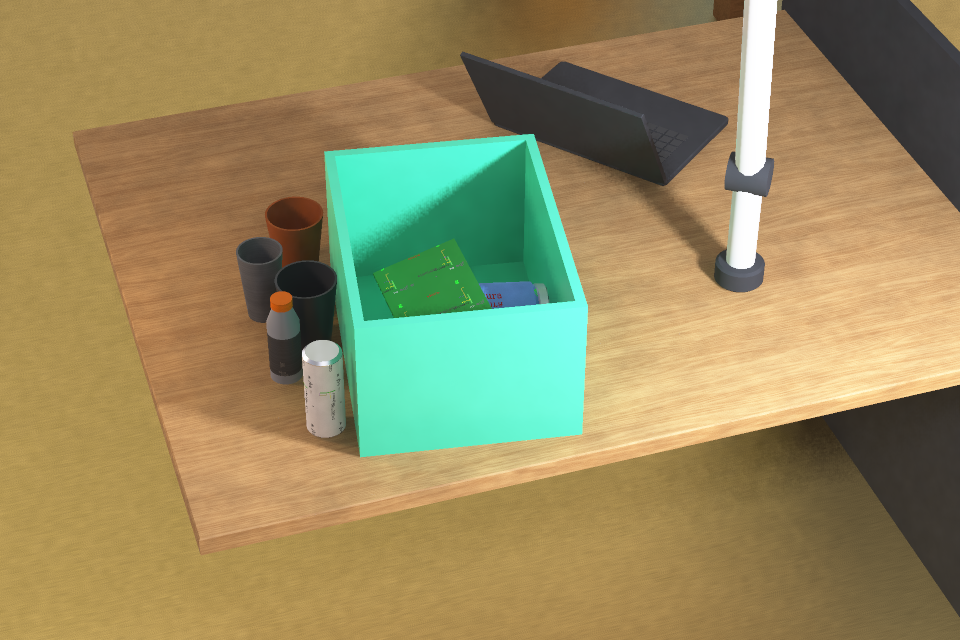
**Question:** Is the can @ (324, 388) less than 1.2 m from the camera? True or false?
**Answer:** False

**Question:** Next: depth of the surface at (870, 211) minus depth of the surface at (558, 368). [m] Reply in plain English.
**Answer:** The extra depth of the surface at (870, 211) over the surface at (558, 368) is 0.48 m.

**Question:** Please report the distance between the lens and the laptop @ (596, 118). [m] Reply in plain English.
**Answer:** The depth of the laptop @ (596, 118) is 3.11 m.

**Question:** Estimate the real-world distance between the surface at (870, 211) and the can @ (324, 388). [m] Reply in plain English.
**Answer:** In the real scene, the surface at (870, 211) and the can @ (324, 388) are separated by 0.97 m, point to point.

